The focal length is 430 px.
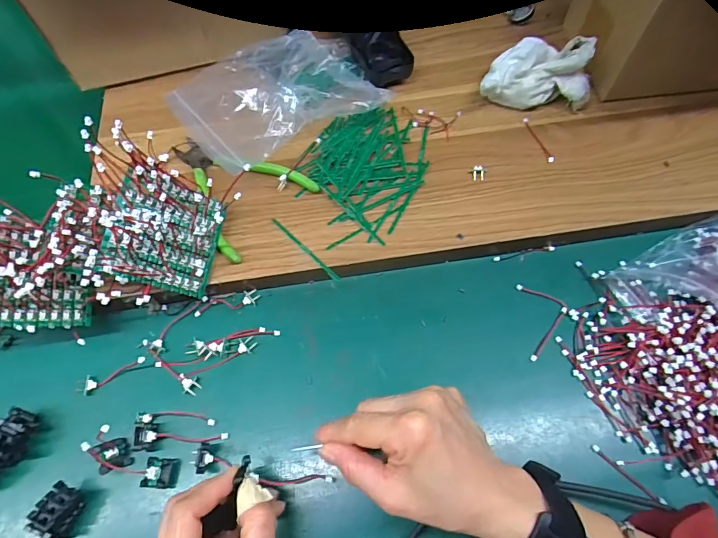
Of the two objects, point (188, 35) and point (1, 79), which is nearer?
point (188, 35)

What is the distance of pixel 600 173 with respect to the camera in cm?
41.3

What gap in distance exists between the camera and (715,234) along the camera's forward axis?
39.4cm

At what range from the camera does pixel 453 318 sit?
379 millimetres

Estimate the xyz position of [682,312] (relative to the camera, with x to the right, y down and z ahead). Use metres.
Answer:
(0.273, 0.037, 0.366)

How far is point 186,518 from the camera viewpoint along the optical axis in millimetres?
251

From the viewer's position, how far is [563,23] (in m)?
0.493

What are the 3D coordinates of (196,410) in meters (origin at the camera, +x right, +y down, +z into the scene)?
(-0.131, 0.114, 0.349)

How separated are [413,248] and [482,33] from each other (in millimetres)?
298

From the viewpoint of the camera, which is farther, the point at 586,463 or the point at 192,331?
the point at 192,331

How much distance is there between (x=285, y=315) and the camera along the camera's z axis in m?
0.381

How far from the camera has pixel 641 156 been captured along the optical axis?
0.421 meters

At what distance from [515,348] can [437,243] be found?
0.112 metres

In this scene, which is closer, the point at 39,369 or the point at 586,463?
the point at 586,463

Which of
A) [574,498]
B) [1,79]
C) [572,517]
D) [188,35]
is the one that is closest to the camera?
[572,517]

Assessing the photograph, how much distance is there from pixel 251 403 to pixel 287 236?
5.71 inches

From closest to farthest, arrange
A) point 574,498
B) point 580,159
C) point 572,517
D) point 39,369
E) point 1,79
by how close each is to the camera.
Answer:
point 572,517 < point 574,498 < point 39,369 < point 580,159 < point 1,79

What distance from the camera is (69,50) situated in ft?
1.425

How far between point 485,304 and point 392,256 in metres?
0.094

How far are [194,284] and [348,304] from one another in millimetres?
131

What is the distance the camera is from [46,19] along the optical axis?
0.410m

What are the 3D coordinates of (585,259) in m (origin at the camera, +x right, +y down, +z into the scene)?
(0.210, -0.009, 0.401)

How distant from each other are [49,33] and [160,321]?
0.301 metres
